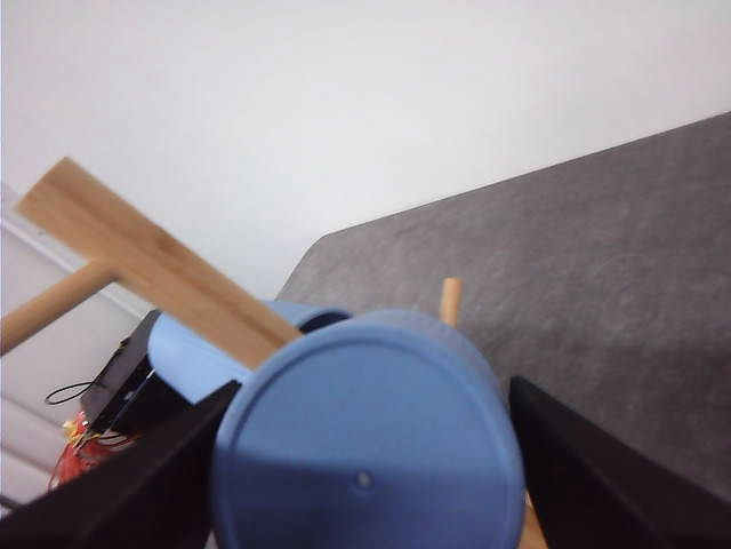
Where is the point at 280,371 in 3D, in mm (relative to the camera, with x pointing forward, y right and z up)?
(97, -18, -18)

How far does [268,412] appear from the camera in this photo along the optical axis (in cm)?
9.7

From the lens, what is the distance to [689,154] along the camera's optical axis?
462 millimetres

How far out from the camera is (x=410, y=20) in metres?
0.538

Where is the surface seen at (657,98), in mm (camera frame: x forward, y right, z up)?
(484, 263, 162)

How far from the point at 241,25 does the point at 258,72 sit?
0.218 ft

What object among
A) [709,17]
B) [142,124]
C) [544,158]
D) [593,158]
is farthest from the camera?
[142,124]

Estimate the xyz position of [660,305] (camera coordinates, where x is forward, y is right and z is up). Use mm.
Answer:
(385, 211, -24)

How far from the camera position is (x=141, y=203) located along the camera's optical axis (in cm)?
125.5

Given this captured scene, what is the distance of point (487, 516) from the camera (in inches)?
3.50

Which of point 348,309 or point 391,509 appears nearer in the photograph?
point 391,509

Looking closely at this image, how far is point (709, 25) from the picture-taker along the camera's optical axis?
1.359 feet

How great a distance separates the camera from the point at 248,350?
0.661 feet

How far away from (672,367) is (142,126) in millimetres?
932

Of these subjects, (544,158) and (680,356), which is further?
(544,158)

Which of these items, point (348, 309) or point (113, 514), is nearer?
point (113, 514)

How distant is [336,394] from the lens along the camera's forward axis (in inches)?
3.75

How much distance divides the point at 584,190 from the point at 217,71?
52.7 centimetres

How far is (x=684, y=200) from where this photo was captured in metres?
0.432

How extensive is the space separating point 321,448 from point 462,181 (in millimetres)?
634

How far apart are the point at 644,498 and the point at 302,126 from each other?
73.7 cm

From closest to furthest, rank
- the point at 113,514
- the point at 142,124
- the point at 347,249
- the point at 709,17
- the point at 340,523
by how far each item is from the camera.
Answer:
the point at 113,514 → the point at 340,523 → the point at 709,17 → the point at 347,249 → the point at 142,124

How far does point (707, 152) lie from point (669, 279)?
138mm
